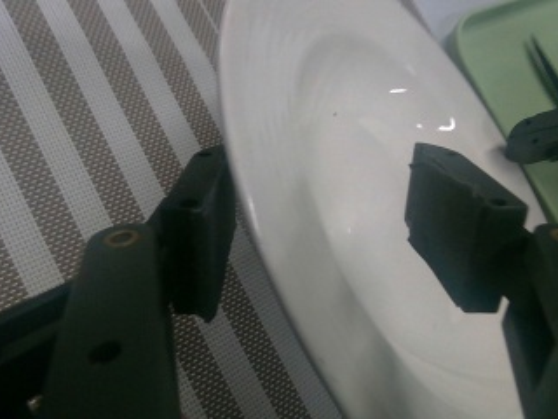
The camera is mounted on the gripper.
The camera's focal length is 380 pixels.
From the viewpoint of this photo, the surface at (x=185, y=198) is 3.2 inches away.
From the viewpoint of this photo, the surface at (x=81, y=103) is 6.1 inches away.
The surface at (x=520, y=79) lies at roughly 9.9 inches from the camera.
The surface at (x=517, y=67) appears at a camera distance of 10.0 inches.
